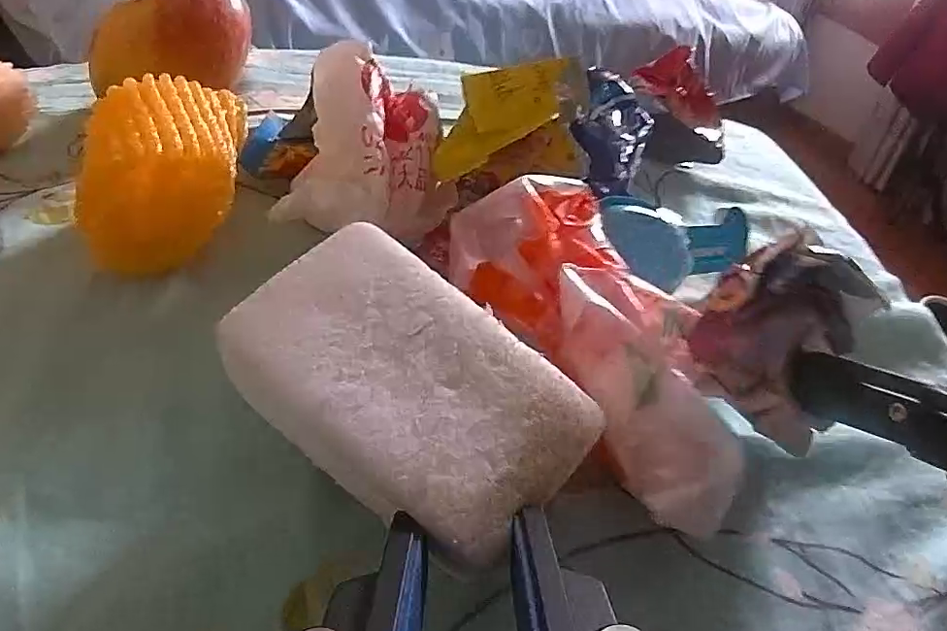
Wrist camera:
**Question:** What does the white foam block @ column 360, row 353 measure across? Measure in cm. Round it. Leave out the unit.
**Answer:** 5

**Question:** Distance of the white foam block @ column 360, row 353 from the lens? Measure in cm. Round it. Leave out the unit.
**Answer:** 12

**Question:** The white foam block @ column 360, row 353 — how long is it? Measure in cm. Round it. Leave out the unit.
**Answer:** 8

